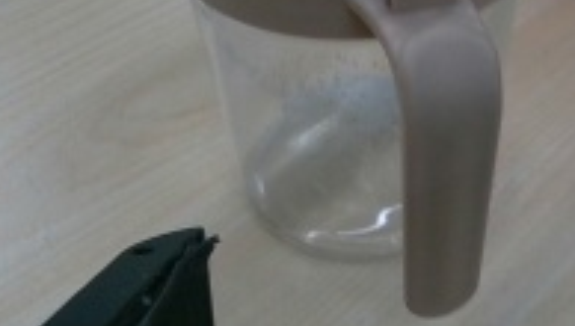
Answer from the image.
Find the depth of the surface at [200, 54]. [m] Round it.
Somewhere near 0.26 metres.
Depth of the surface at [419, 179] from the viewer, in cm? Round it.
The surface at [419, 179] sits about 12 centimetres away.
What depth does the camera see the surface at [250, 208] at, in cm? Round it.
The depth is 20 centimetres.
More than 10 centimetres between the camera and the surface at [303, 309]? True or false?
True
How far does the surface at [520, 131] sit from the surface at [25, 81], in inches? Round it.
Around 7 inches, point to point.
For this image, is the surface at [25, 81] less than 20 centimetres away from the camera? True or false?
False
